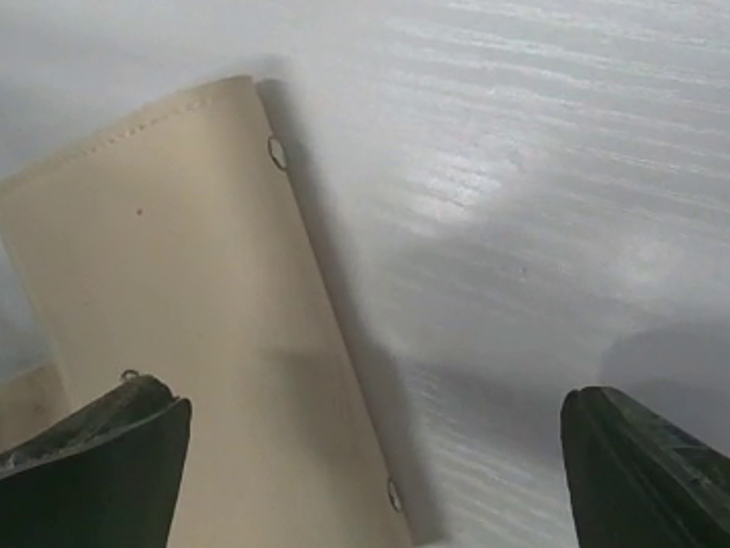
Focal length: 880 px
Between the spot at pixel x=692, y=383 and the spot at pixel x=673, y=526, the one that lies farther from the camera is the spot at pixel x=692, y=383.
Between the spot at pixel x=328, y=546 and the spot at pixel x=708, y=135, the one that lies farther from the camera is the spot at pixel x=328, y=546.
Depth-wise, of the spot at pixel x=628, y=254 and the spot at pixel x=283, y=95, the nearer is the spot at pixel x=628, y=254.
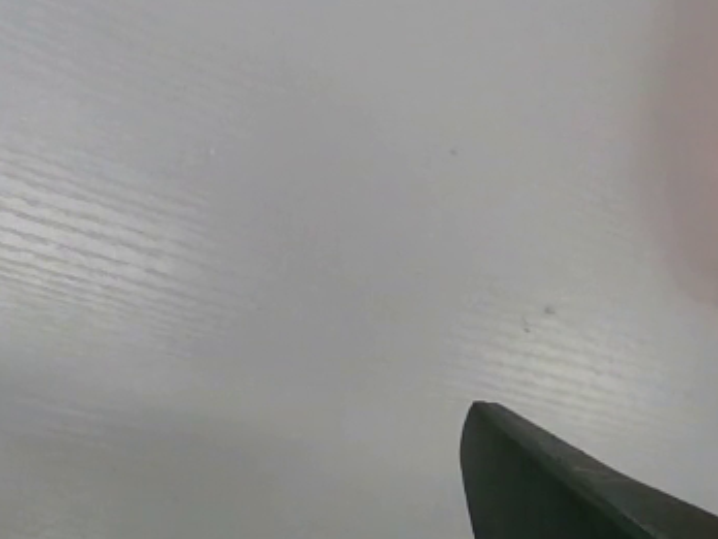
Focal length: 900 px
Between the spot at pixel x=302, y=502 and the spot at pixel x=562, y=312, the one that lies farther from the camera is the spot at pixel x=562, y=312.
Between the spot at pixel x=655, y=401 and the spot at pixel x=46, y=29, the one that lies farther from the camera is the spot at pixel x=655, y=401.
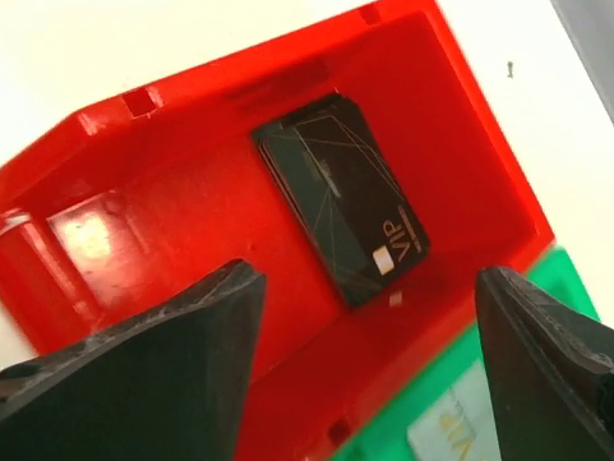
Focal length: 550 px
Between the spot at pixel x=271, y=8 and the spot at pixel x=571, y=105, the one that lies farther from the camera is the spot at pixel x=571, y=105.
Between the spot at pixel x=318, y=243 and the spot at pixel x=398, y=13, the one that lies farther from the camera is the spot at pixel x=318, y=243.
